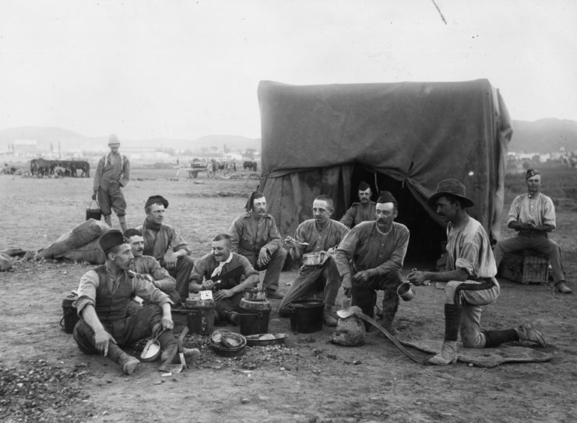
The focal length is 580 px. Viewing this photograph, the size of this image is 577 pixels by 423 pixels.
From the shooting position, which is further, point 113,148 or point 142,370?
point 113,148

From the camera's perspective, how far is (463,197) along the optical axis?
16.1 ft

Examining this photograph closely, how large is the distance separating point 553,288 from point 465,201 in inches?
153

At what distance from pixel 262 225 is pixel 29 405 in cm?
380

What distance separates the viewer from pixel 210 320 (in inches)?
215

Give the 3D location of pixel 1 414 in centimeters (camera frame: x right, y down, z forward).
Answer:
(-179, 127, 361)

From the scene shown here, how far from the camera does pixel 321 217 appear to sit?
650 centimetres

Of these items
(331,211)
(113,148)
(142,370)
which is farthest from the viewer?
(113,148)

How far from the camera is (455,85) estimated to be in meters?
8.69

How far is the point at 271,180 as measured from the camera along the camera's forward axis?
9367mm

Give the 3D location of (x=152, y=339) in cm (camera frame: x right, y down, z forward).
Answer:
(-111, 104, 471)

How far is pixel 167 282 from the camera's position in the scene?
5.55 m

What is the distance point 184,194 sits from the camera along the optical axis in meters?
24.5

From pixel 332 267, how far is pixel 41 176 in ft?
125

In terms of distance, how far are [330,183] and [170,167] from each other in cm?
6021

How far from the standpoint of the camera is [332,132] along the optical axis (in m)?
9.08

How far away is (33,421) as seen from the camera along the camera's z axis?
352 cm

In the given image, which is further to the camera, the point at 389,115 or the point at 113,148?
the point at 113,148

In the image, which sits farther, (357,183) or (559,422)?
(357,183)

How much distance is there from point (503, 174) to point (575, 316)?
3.12 metres

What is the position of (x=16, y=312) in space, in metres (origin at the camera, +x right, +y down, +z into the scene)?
(-2.89, 1.07, 6.14)

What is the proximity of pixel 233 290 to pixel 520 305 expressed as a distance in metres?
3.63

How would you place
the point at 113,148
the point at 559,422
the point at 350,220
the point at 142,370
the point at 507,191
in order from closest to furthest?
1. the point at 559,422
2. the point at 142,370
3. the point at 350,220
4. the point at 113,148
5. the point at 507,191
